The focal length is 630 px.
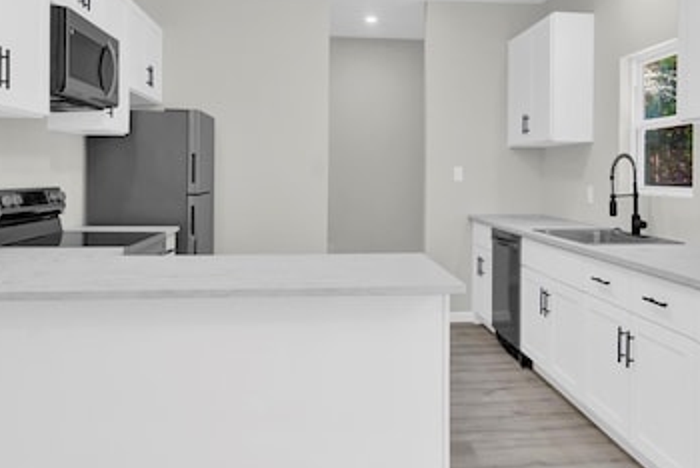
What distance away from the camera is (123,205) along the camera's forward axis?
420 cm

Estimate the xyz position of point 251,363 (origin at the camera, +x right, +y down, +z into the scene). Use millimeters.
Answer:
(-301, 393, 2056)

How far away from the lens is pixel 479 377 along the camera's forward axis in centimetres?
394

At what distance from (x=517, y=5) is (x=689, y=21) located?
2843mm

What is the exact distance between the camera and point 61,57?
2.70 m

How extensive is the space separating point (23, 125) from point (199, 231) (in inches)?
54.2

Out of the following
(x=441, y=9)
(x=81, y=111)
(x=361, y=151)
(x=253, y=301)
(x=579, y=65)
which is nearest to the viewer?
(x=253, y=301)

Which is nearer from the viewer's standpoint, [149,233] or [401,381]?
[401,381]

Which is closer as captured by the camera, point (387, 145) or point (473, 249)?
point (473, 249)

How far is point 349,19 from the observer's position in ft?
18.8

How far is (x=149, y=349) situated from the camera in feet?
6.71

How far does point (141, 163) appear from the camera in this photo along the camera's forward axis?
4155mm

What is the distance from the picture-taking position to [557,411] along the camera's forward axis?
336 cm

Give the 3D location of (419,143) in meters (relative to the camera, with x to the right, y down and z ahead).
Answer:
(0.77, -1.02, 6.85)

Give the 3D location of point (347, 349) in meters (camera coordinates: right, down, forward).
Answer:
(0.00, 0.36, 2.07)

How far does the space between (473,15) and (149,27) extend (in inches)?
102

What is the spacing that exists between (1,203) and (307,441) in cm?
187

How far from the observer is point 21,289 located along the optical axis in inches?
75.3

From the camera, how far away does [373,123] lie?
6.77 m

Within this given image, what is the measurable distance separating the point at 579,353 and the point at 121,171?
2984 millimetres

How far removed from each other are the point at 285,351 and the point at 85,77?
1.71 metres

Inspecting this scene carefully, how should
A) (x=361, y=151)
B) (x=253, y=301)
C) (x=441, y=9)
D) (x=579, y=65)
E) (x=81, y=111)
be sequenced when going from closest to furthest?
(x=253, y=301) < (x=81, y=111) < (x=579, y=65) < (x=441, y=9) < (x=361, y=151)
